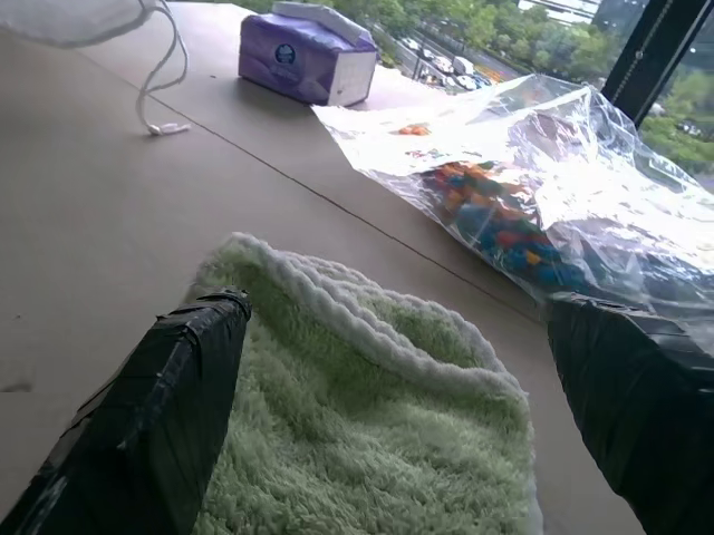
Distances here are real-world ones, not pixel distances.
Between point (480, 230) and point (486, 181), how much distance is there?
0.106 feet

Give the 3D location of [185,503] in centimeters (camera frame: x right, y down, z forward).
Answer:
(-2.5, 3.7, 6.7)

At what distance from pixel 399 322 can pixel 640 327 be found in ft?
0.359

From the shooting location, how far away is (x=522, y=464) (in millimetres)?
139

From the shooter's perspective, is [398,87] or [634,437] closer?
[634,437]

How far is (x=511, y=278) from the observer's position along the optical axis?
273mm

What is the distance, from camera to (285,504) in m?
0.109

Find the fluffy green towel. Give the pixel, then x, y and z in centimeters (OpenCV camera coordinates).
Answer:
(368, 435), at (0.7, 5.3, 13.7)

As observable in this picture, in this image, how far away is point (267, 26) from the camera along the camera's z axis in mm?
500

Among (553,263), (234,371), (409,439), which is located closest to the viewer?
(234,371)

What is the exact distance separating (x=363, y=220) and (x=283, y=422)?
0.203 m

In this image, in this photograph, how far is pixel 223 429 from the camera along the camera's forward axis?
0.085 meters

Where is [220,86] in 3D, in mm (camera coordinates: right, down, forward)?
(-148, -211, 510)

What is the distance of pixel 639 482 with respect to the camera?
0.069 metres

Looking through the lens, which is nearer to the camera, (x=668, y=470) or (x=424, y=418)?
(x=668, y=470)

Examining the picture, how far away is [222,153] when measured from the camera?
0.365 metres

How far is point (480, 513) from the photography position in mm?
121
